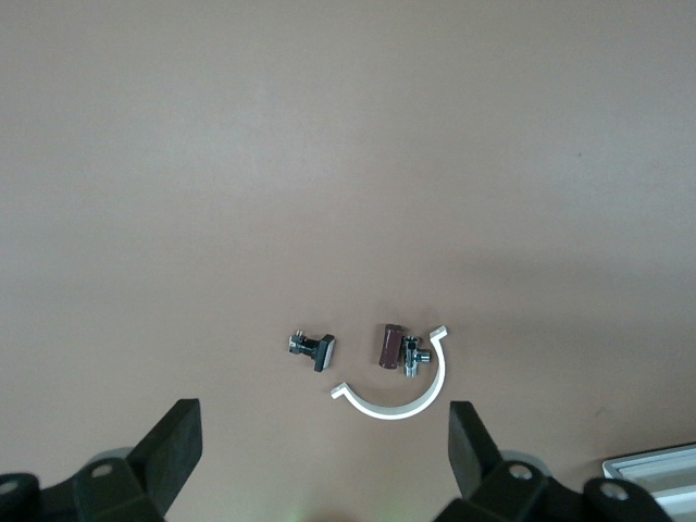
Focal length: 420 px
Input: How far away does the spot at (404,143) sit from the point where this was shot?
Output: 23.2 in
Input: What distance is there between the spot at (86,138) and the thin white C-shaped clip at (392,411)?
Output: 24.2 in
Input: Distance from the spot at (404,143) to the shiny metal fitting at (411,357)?
Output: 12.1 in
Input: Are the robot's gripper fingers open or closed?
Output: Open, with nothing between them
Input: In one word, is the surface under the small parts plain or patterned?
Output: Plain
Input: Estimate the distance between the camera and the shiny metal fitting at (411,357).
Output: 24.4 in
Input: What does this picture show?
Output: A black two-fingered gripper is over a plain beige-grey surface with a curved white piece, two small dark and metallic fittings and a short dark brown piece, and part of a pale tray-like object at the lower right.
